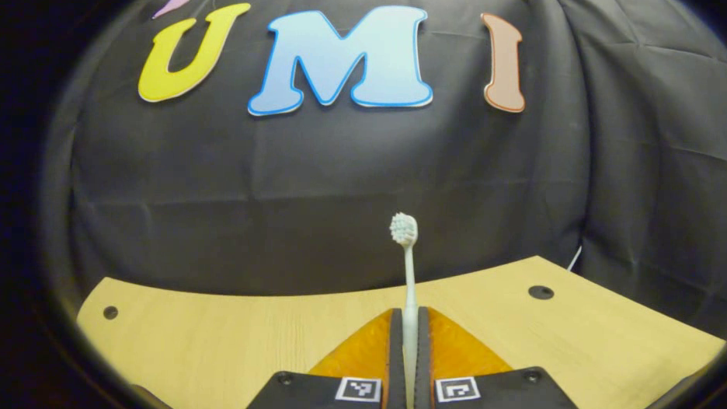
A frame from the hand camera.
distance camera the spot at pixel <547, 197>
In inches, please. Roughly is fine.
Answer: 21 inches
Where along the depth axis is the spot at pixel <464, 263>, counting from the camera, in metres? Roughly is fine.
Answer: 0.53 metres
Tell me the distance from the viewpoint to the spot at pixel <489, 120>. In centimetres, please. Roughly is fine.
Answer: 48 centimetres
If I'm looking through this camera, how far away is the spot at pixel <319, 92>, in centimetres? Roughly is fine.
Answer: 46 centimetres
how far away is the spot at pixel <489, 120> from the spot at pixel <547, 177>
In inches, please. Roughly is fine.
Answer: 10 inches
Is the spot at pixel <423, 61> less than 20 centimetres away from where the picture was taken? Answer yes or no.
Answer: no
